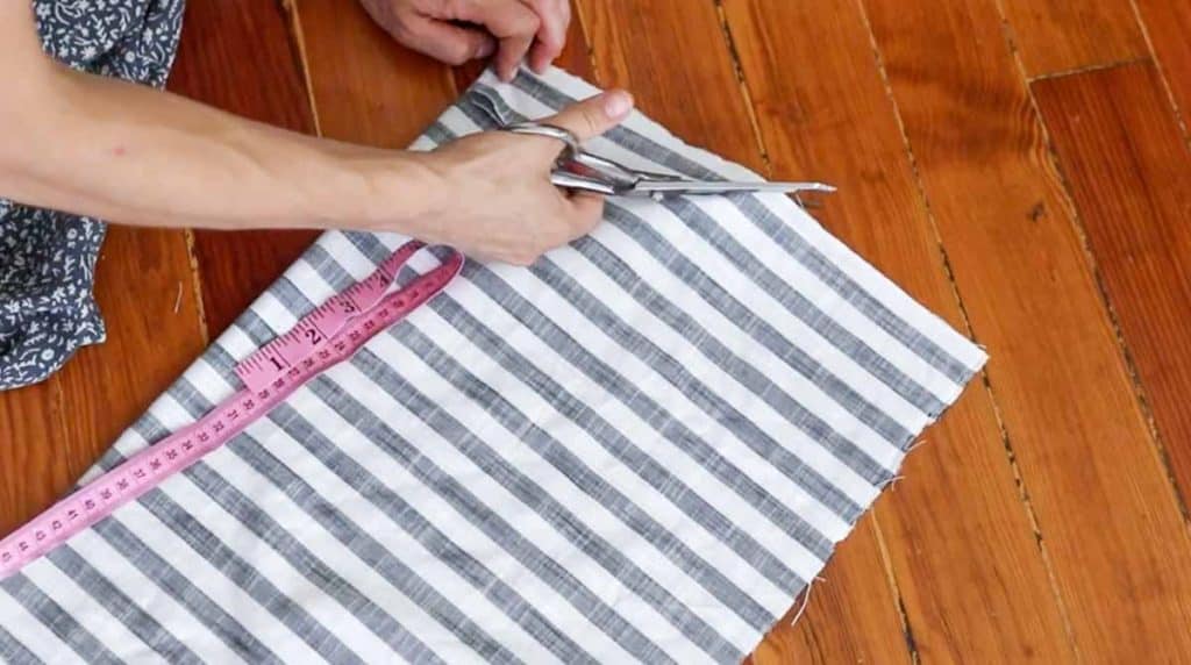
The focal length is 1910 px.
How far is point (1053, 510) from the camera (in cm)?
103.9
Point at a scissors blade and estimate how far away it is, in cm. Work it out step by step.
Pixel: (725, 187)
Edge pixels: (627, 194), (834, 187)
Span in the image = sqrt((834 - 627)**2 + (194 - 187)**2) = 207 px
Actual span ~ 11.2 cm
Distance from the camera = focal length * actual span / span in the image = 1910 * 11.2 / 207 = 103.3 cm
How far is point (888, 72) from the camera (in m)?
1.112
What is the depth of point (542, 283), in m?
1.056
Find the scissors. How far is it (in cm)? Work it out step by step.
Pixel: (637, 180)
Edge pixels: (501, 128), (831, 192)
Span in the image = sqrt((831 - 501)**2 + (192 - 128)**2) = 336 px
Actual span ~ 17.9 cm
Distance from the camera = focal length * actual span / span in the image = 1910 * 17.9 / 336 = 101.8 cm
